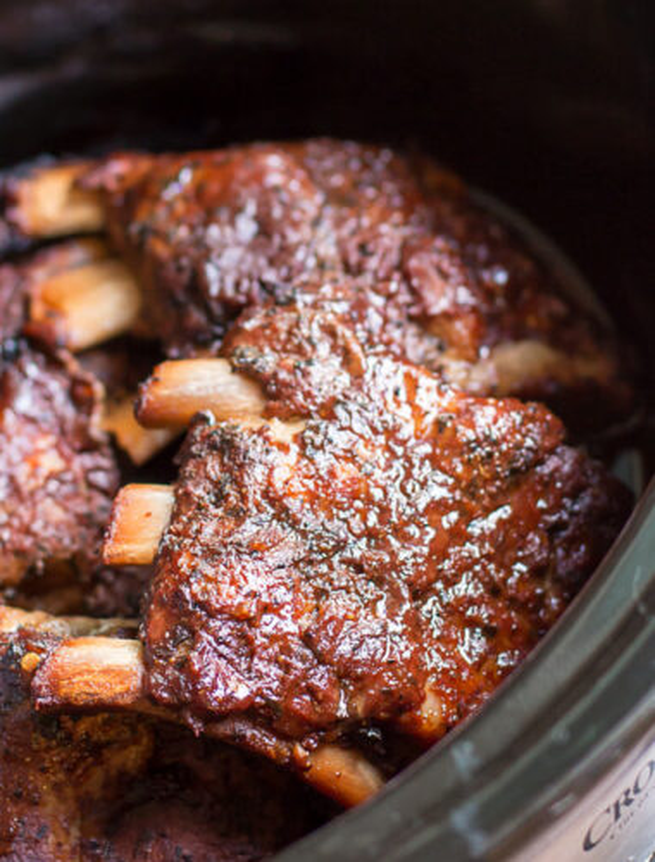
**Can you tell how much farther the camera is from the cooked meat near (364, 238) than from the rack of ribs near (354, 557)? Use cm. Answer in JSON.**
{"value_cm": 6.5}

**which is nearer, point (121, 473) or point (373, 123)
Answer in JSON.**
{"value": "point (121, 473)"}

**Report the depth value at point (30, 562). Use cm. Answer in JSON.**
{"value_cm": 36.1}

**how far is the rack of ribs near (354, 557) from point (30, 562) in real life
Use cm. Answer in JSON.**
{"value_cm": 9.1}

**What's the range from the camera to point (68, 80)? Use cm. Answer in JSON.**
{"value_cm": 45.4}

